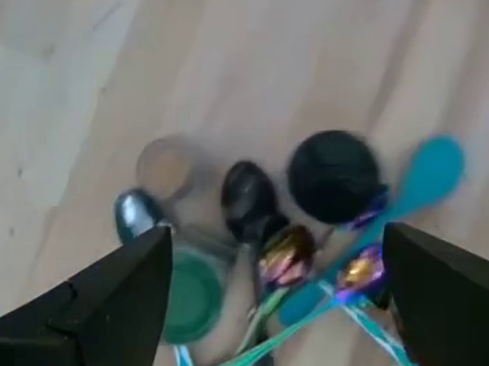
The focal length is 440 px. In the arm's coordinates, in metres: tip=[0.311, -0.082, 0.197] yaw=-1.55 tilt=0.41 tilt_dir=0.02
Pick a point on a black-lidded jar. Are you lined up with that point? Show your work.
Black-lidded jar: at (334, 178)
Going straight down, the gripper lands at: (250, 206)
Error right in the picture ≈ 0.037 m
Error up in the picture ≈ 0.017 m
Picture right, in the arm's axes = (cos(yaw), sin(yaw)) = (cos(-1.55), sin(-1.55)) = (0.021, -1.000)
Picture up, in the arm's axes = (-sin(yaw), cos(yaw)) = (1.000, 0.021)
Move = error right · picture right + error up · picture up = 0.037 · (0.021, -1.000) + 0.017 · (1.000, 0.021) = (0.018, -0.037) m
New position = tip + move = (0.311, -0.082) + (0.018, -0.037) = (0.329, -0.119) m
Length of the move = √(0.018² + (-0.037)²) = 0.041 m
Lined up (within 0.02 m)? 0.041 ≥ 0.02, so no
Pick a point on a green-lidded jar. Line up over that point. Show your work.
Green-lidded jar: at (191, 296)
Going straight down, the gripper lands at: (250, 206)
Error right in the picture ≈ -0.031 m
Error up in the picture ≈ -0.039 m
Picture right, in the arm's axes = (cos(yaw), sin(yaw)) = (cos(-1.55), sin(-1.55)) = (0.021, -1.000)
Picture up, in the arm's axes = (-sin(yaw), cos(yaw)) = (1.000, 0.021)
Move = error right · picture right + error up · picture up = -0.031 · (0.021, -1.000) + (-0.039) · (1.000, 0.021) = (-0.040, 0.030) m
New position = tip + move = (0.311, -0.082) + (-0.040, 0.030) = (0.271, -0.052) m
Length of the move = √((-0.040)² + 0.030²) = 0.050 m
Lined up before the move (within 0.02 m)? 0.050 ≥ 0.02, so no
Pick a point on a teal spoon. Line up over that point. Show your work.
Teal spoon: at (422, 175)
Going straight down, the gripper lands at: (250, 206)
Error right in the picture ≈ 0.120 m
Error up in the picture ≈ 0.021 m
Picture right, in the arm's axes = (cos(yaw), sin(yaw)) = (cos(-1.55), sin(-1.55)) = (0.021, -1.000)
Picture up, in the arm's axes = (-sin(yaw), cos(yaw)) = (1.000, 0.021)
Move = error right · picture right + error up · picture up = 0.120 · (0.021, -1.000) + 0.021 · (1.000, 0.021) = (0.024, -0.120) m
New position = tip + move = (0.311, -0.082) + (0.024, -0.120) = (0.335, -0.202) m
Length of the move = √(0.024² + (-0.120)²) = 0.122 m
Lined up before the move (within 0.02 m)? 0.122 ≥ 0.02, so no
